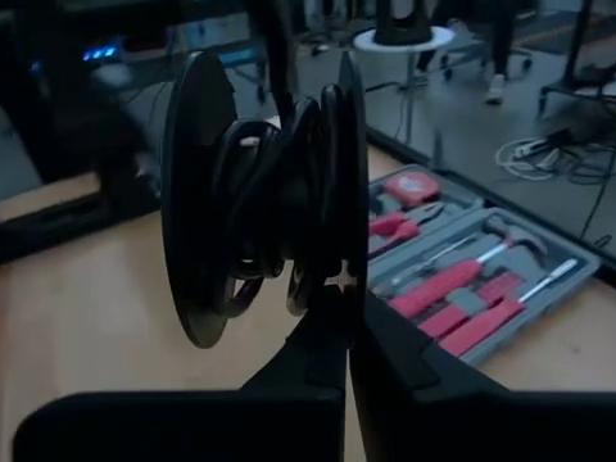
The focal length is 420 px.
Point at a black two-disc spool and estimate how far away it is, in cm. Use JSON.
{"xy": [266, 181], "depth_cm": 10.6}
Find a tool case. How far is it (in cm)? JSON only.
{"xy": [474, 320], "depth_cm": 34.4}
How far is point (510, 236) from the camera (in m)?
0.427
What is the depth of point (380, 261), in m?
0.410
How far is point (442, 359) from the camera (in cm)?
6.6
